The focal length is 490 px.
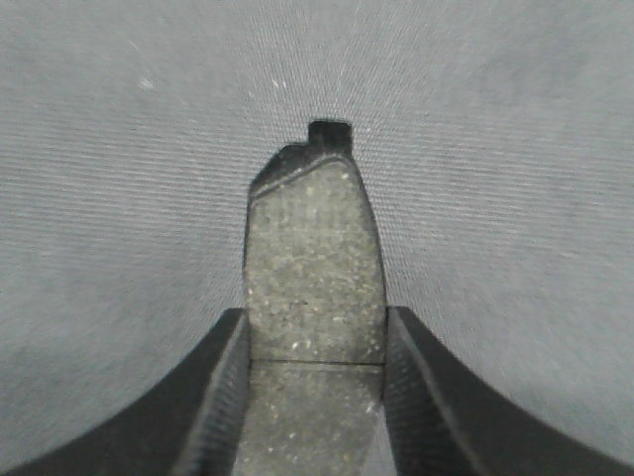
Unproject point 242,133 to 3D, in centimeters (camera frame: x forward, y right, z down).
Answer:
(21.0, -3.2, -3.8)

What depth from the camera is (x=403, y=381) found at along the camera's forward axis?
9.8 cm

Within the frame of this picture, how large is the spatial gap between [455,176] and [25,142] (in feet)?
0.602

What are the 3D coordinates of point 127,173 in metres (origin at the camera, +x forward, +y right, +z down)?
(0.209, -0.081, -0.021)

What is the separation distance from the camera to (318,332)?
116mm

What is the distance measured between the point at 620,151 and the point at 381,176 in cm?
10.1

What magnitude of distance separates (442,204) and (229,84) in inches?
4.12

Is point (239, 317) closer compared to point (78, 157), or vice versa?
point (239, 317)

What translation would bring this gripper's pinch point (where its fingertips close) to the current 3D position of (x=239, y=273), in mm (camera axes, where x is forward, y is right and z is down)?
(85, -33, -9)

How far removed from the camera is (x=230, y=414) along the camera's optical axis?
9.3cm

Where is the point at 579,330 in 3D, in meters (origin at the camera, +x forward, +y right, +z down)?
(0.202, 0.107, 0.044)

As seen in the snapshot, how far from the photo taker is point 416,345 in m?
0.096

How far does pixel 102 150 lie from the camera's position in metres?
0.210

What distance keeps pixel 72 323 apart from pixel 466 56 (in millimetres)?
201

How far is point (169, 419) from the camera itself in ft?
0.234

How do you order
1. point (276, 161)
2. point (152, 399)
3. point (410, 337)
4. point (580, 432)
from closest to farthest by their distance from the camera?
point (152, 399) < point (410, 337) < point (276, 161) < point (580, 432)

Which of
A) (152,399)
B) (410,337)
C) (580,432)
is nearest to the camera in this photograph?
(152,399)

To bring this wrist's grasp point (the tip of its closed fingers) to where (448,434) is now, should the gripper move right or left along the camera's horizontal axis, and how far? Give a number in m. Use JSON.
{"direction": "right", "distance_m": 0.019}

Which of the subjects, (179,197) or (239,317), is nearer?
(239,317)

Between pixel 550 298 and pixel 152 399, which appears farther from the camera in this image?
pixel 550 298

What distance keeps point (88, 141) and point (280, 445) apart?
0.515 ft

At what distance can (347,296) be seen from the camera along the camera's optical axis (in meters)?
0.116

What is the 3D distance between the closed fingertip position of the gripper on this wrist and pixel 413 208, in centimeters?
10.2

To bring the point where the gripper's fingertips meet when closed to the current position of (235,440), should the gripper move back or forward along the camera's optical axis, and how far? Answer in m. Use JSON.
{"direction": "back", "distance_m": 0.020}

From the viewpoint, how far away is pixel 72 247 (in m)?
0.207

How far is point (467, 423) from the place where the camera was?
0.071m
